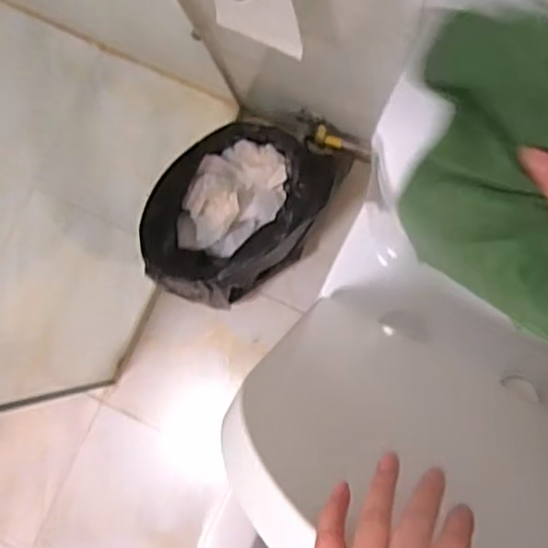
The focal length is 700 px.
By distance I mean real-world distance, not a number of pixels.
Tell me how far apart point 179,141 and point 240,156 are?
130mm

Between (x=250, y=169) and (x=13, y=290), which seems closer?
(x=250, y=169)

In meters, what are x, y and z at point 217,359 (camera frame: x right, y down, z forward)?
(-0.083, 0.128, 1.070)

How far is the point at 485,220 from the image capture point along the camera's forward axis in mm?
451

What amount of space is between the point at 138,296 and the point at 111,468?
0.261 meters

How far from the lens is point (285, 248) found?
90.1 cm

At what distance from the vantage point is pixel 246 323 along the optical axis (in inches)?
41.59

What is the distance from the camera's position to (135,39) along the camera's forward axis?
99.1 centimetres

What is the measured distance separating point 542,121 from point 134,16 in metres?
0.680

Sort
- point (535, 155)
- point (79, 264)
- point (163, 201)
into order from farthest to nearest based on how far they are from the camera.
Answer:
point (79, 264) > point (163, 201) > point (535, 155)

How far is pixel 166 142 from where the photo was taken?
1005 mm

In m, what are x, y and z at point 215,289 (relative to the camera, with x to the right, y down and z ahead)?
(-0.074, 0.019, 0.915)

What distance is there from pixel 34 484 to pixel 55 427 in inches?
3.53

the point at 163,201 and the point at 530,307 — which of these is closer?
the point at 530,307

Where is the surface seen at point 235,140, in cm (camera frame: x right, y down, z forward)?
(-5.0, -17.9, 93.2)

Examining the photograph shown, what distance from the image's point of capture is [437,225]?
0.465 meters

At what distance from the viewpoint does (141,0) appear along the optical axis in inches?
36.70

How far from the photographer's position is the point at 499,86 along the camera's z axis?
0.451 metres

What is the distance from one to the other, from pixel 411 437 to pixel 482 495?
9.4cm

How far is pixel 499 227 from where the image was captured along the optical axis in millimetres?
448

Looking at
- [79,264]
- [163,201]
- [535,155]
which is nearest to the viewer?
[535,155]

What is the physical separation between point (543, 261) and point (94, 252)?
749 millimetres

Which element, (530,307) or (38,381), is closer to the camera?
(530,307)
